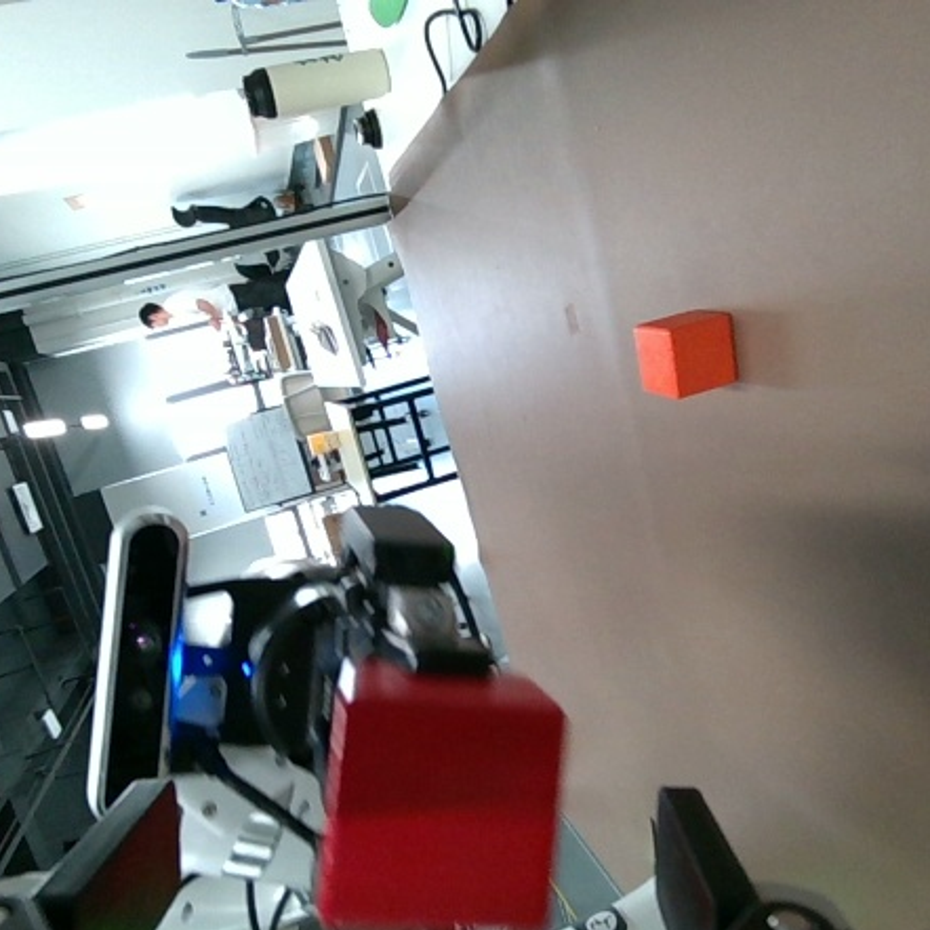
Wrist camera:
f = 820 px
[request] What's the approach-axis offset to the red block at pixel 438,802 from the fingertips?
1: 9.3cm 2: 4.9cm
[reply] 2
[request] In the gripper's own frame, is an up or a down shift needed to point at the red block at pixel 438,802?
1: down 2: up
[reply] 1
